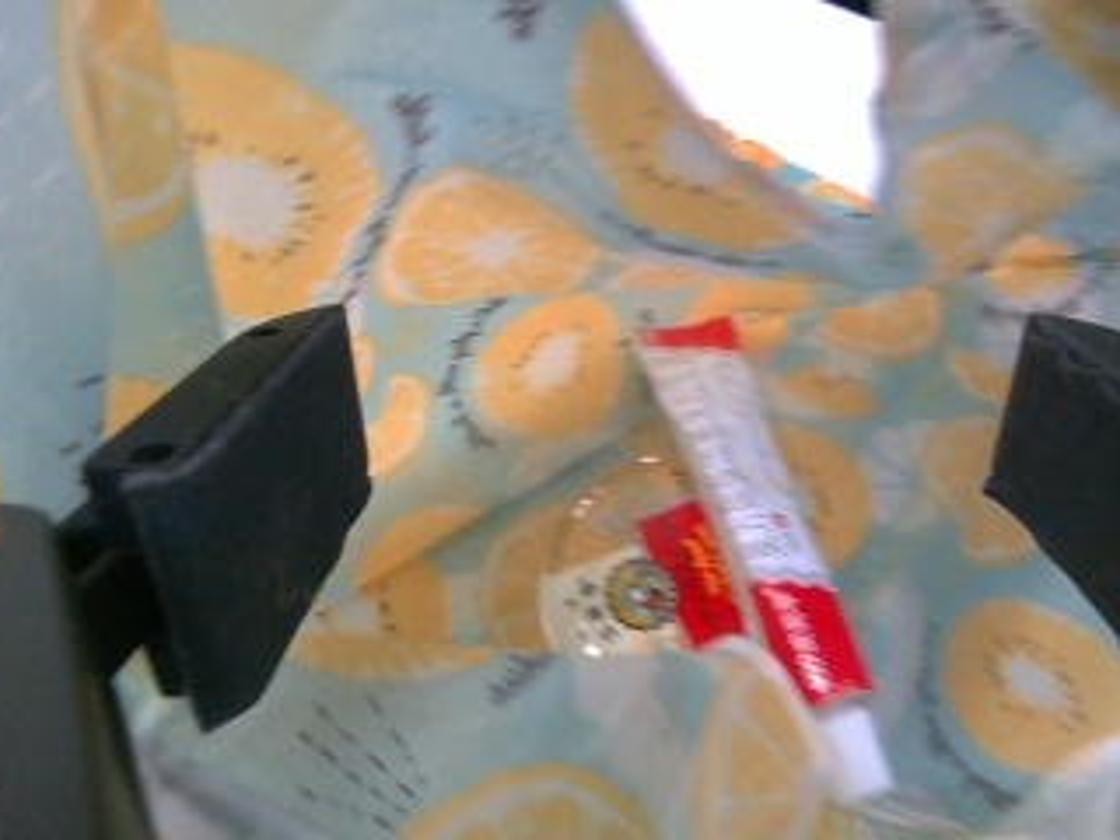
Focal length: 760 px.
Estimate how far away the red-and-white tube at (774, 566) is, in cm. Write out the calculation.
True size ≈ 12.7 cm
Edges: (683, 327), (862, 794)
Size in pixels = √((862 - 683)² + (794 - 327)²) = 500 px
Depth = focal length · true size / size in pixels = 760 · 12.7 / 500 = 19.3 cm
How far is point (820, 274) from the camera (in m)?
0.25
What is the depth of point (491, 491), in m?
0.21
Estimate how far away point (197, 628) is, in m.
0.07
